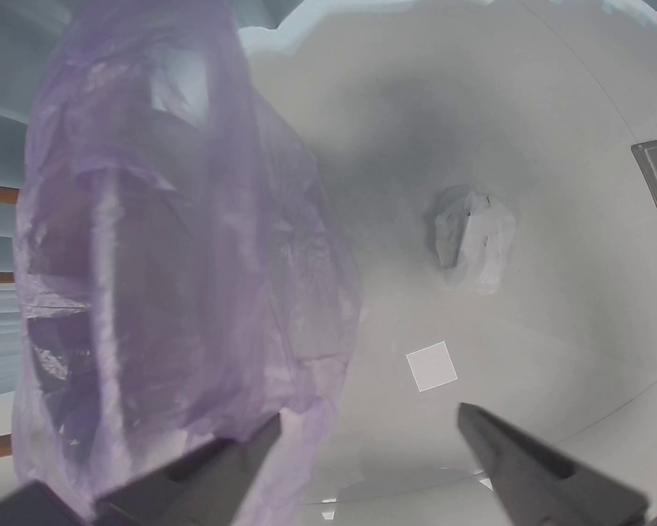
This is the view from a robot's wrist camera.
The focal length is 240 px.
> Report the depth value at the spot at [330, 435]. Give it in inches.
around 10.5 in
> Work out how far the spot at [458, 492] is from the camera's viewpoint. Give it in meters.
around 0.198 m
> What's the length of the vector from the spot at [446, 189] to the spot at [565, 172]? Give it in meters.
around 0.160 m
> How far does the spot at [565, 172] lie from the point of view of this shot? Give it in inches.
around 7.9 in
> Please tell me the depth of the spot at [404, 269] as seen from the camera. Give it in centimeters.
around 26.1 cm
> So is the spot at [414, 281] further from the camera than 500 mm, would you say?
no
